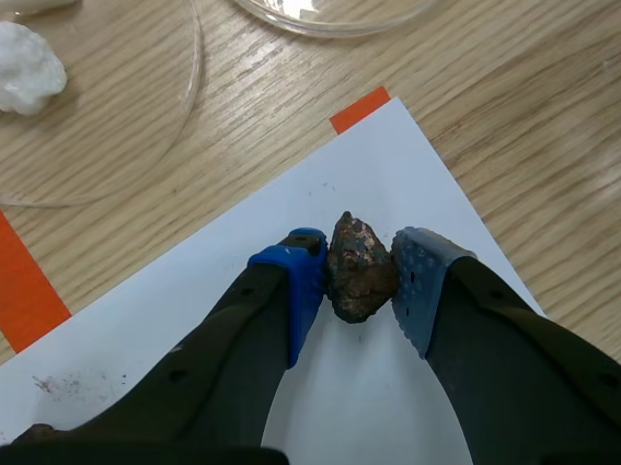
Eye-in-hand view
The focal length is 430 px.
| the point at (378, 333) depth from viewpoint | 12.6 cm |
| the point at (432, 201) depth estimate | 12.8 cm |
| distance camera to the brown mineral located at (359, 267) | 12.9 cm |
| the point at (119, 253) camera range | 12.9 cm |
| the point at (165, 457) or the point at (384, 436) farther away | The point at (384, 436) |
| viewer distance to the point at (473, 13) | 13.1 cm |
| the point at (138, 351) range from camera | 12.7 cm |
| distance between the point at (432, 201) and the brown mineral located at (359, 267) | 2.9 cm |
